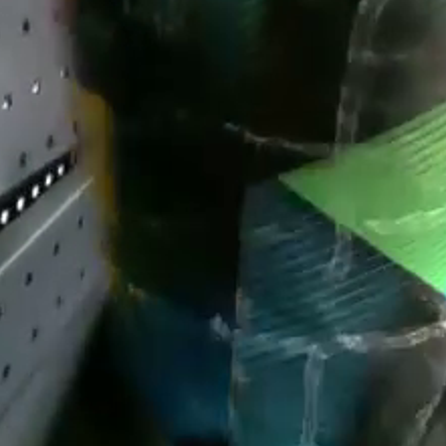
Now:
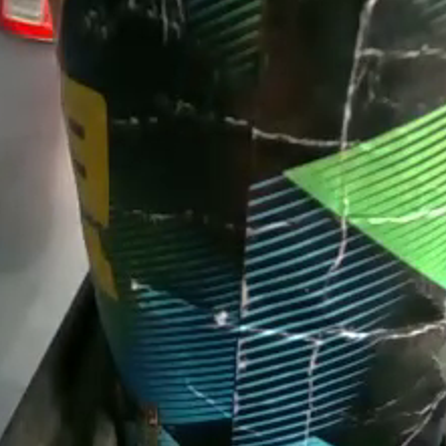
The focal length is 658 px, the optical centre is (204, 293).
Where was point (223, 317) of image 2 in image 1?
moved
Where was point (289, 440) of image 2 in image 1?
moved
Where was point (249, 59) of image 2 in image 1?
on the gripper
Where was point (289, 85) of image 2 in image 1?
on the gripper
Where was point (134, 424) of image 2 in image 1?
on the gripper
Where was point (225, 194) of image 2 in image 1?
on the gripper
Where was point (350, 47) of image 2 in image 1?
on the gripper
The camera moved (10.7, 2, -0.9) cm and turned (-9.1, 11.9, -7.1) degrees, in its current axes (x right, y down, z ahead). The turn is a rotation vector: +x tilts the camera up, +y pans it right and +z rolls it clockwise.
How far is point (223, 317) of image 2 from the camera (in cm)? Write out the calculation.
Match in image 1: it moved, so can't triangulate
Depth ≈ 6.7 cm
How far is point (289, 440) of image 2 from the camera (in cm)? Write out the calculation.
Match in image 1: it moved, so can't triangulate
Depth ≈ 7.4 cm
